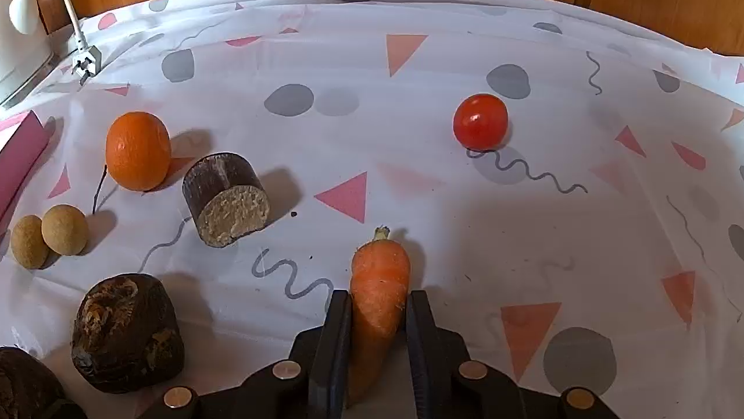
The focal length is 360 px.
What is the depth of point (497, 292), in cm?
13.0
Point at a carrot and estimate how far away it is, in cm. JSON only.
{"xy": [381, 266], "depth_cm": 12.0}
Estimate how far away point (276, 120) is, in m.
0.198
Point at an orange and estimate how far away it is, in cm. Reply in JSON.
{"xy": [139, 139], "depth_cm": 14.1}
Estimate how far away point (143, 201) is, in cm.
15.7
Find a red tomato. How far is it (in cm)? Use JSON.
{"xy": [480, 119], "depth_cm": 17.0}
